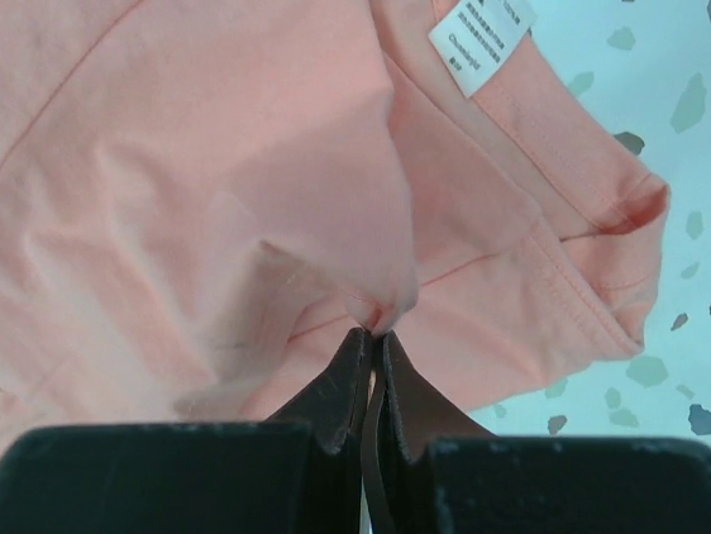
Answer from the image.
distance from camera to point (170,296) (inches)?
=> Around 7.3 in
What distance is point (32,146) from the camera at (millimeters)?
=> Around 172 mm
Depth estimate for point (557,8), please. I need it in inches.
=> Around 6.7 in
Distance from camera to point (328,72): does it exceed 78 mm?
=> Yep
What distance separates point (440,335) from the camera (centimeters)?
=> Around 20.8 cm
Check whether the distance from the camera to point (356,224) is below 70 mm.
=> Nope
